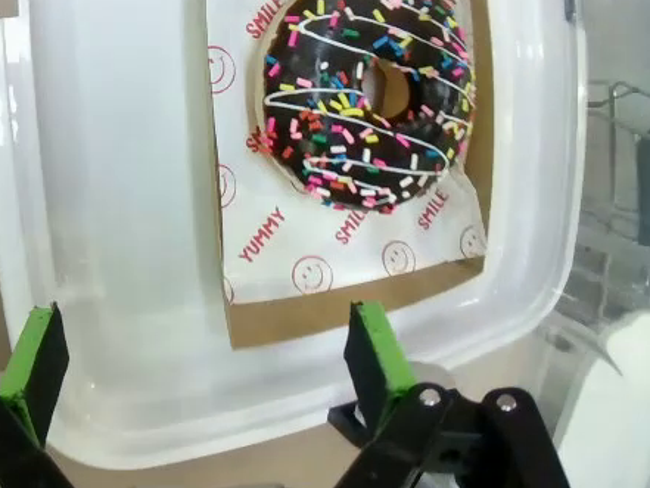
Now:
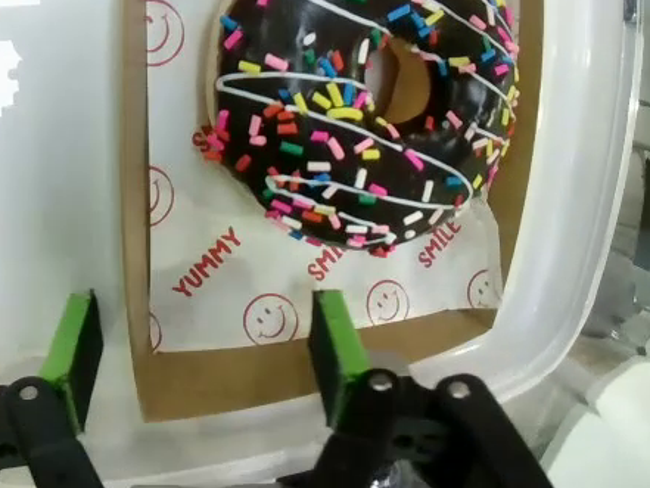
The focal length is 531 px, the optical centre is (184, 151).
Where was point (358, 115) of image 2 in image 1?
[361, 113]
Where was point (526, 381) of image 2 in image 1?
[527, 322]
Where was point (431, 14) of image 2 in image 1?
[402, 40]
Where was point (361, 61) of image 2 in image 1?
[359, 76]
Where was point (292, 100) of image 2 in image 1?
[316, 106]
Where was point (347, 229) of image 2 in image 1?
[361, 193]
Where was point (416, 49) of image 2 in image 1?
[396, 65]
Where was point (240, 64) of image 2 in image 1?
[281, 85]
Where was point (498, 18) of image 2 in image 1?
[452, 36]
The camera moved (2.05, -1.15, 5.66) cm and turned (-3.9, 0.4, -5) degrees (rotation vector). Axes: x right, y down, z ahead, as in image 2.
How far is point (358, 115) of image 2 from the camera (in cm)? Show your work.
Same point in image 1: (361, 113)
Lens distortion: too large to triangulate
Depth ≈ 11.6 cm
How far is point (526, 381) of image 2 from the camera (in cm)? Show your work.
Same point in image 1: (527, 322)
Lens distortion: too large to triangulate
Depth ≈ 20.0 cm
